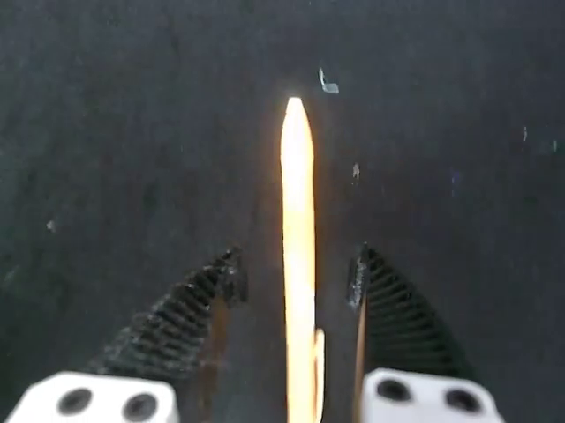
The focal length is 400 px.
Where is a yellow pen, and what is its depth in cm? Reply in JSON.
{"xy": [297, 203], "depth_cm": 14.1}
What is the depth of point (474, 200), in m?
0.145
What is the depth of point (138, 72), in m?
0.131
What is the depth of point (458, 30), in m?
0.129
